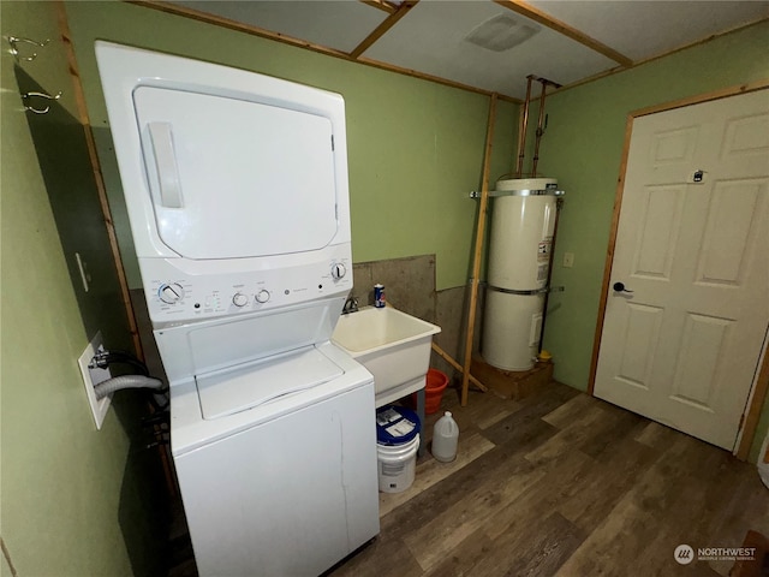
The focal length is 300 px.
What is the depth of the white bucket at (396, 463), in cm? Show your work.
Edge pixels: (418, 433), (381, 491)
Actual size ≈ 36.7 cm
Size in the image = √((418 - 381)² + (491 - 433)²) = 69 px
Depth = focal length × actual size / size in the image = 300 × 36.7 / 69 = 159.6 cm
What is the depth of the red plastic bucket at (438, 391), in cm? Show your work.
Edge pixels: (438, 369), (433, 414)
Actual size ≈ 32.0 cm
Size in the image = √((438 - 433)² + (414 - 369)²) = 45 px
Depth = focal length × actual size / size in the image = 300 × 32.0 / 45 = 213.3 cm
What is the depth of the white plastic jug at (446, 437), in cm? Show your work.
Edge pixels: (448, 410), (443, 462)
Actual size ≈ 31.2 cm
Size in the image = √((448 - 443)² + (462 - 410)²) = 52 px
Depth = focal length × actual size / size in the image = 300 × 31.2 / 52 = 180.0 cm
